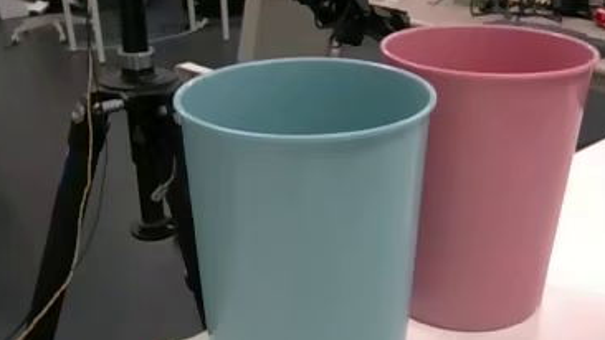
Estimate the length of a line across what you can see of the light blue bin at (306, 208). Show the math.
True span ≈ 13.8 cm
Opposite edges: (199, 244), (414, 244)
Span in pixels = 414 - 199 = 215 px
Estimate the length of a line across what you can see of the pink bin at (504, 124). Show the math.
True span ≈ 26.5 cm
Opposite edges: (490, 27), (490, 329)
Span in pixels = 329 - 27 = 302 px
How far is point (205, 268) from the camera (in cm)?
42.9
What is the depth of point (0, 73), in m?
4.713
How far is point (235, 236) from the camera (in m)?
0.384
